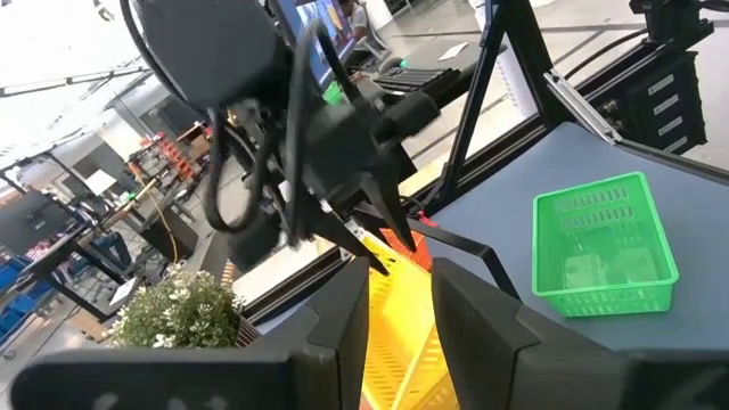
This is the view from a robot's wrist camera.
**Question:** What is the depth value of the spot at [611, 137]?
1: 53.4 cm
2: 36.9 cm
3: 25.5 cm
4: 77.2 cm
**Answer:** 1

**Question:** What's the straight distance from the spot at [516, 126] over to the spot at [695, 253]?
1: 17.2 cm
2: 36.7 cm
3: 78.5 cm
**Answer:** 2

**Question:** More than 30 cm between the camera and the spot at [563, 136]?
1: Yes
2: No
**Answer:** 1

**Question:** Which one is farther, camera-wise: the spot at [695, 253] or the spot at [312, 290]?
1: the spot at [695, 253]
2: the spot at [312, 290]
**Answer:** 2

